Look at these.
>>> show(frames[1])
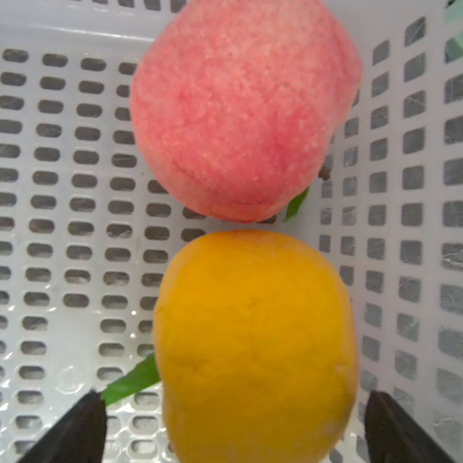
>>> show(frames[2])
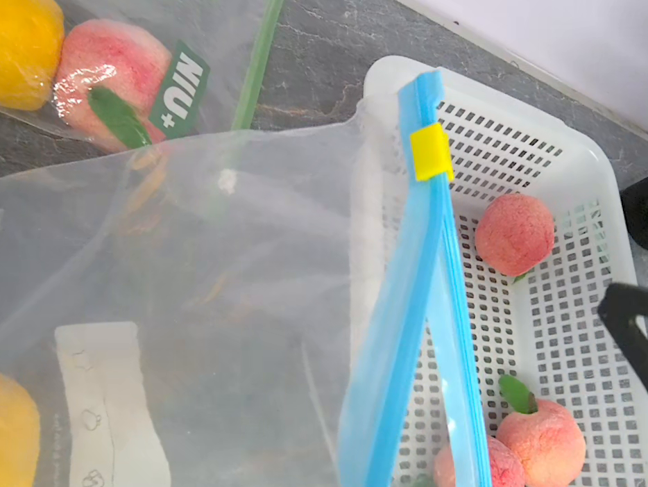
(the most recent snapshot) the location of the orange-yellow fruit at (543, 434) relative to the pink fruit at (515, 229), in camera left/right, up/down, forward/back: 0 centimetres to the right, 16 centimetres down and 5 centimetres back
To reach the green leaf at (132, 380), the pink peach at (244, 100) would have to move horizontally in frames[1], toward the left.
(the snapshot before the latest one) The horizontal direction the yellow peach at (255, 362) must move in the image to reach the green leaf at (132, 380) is left.
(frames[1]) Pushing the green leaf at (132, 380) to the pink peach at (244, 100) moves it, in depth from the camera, closer
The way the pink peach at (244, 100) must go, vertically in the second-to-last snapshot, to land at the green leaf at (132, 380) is down.
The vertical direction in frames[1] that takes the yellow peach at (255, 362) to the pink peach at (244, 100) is up.
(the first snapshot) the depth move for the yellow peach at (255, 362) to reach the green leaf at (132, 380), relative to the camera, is farther
